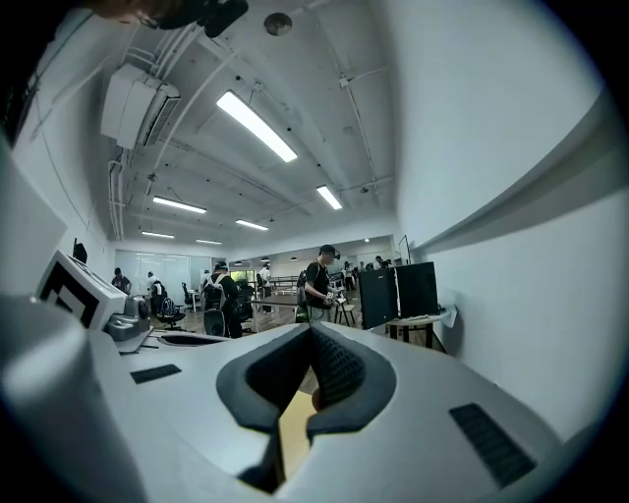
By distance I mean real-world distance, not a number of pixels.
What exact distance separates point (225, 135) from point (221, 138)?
4.03 inches

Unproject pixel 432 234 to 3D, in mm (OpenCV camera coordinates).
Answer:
(1271, -138, 1309)

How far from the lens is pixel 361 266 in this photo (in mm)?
4834

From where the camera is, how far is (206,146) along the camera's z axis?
1974mm

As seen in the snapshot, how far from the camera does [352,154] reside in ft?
8.107

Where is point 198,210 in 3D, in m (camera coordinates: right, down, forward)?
(-2.562, -0.824, 2.801)

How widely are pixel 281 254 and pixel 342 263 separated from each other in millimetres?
2251

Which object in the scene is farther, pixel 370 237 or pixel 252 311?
pixel 370 237

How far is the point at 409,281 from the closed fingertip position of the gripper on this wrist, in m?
1.412

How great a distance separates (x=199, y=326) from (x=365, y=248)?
5422 millimetres

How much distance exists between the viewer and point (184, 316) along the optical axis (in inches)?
98.90

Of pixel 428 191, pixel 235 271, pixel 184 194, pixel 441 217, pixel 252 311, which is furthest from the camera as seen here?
pixel 235 271

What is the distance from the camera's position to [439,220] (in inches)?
42.66

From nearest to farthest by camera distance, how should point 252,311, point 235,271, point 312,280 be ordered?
point 312,280 → point 252,311 → point 235,271

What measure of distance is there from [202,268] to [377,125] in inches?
274.59

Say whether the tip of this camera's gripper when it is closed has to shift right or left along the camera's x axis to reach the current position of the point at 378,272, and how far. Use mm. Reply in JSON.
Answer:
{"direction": "right", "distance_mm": 572}

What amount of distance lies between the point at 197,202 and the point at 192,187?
0.915m

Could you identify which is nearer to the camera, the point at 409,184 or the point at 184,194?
the point at 409,184

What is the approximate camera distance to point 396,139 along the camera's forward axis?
175.3cm

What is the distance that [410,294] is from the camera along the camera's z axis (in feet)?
3.803

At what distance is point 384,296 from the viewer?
1.160 metres

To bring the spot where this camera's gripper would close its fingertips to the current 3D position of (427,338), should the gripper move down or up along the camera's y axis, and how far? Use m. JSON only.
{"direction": "down", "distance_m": 0.920}

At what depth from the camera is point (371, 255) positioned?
4734mm

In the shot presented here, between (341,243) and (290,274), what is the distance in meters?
2.118

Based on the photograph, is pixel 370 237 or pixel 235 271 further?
pixel 235 271

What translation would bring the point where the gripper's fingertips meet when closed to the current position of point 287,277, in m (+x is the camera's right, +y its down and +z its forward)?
(-0.894, 1.043, 5.173)

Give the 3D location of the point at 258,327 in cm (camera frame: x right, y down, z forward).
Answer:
(-127.0, 191.8, 317.8)
